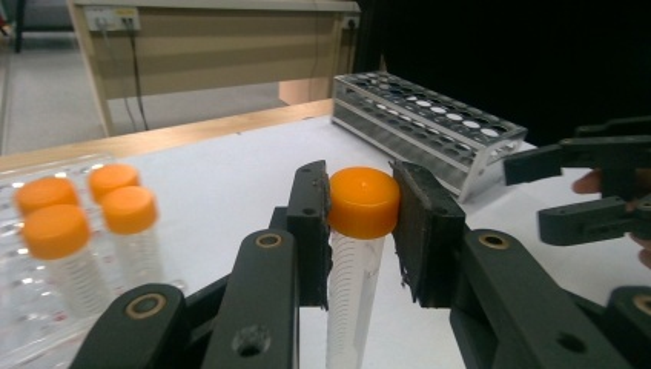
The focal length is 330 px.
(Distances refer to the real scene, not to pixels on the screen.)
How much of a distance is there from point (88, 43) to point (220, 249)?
1.38m

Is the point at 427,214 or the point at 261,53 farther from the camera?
the point at 261,53

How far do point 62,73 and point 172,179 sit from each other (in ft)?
9.62

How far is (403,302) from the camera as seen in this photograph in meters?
0.26

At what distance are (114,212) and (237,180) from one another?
0.24 meters

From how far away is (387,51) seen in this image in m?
1.52

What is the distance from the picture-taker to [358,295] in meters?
0.11

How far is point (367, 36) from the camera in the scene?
1.47 m

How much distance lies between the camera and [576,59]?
34.76 inches

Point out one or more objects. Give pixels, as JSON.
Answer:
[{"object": "orange-capped clear tube", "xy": [349, 292]}]

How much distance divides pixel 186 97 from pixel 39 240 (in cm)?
243.7

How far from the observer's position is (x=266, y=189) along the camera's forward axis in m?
0.36

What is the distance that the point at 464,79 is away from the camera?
120.1 cm

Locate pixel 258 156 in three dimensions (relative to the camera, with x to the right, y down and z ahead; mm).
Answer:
(-84, -36, 423)

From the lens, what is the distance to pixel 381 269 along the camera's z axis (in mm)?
287

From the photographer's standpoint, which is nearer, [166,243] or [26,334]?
[26,334]

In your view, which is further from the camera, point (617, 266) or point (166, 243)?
point (617, 266)

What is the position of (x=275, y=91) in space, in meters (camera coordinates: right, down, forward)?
(-0.384, -0.722, 2.588)
